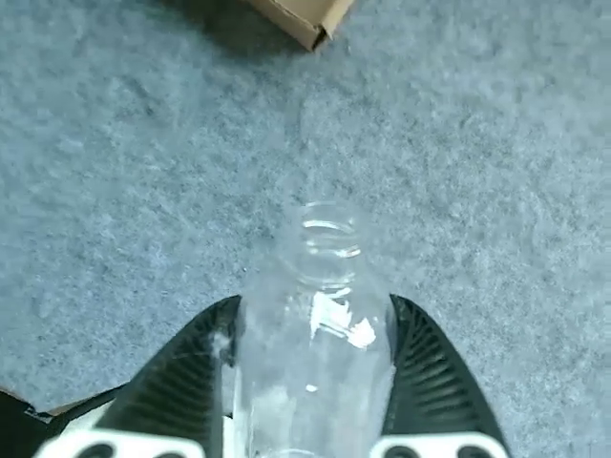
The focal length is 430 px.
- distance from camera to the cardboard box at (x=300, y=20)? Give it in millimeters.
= 182
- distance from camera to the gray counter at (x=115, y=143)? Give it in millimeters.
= 218
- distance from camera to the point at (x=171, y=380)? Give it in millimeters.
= 90
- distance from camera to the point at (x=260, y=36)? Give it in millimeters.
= 217
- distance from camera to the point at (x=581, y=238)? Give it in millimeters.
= 259
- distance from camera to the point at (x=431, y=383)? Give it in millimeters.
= 92
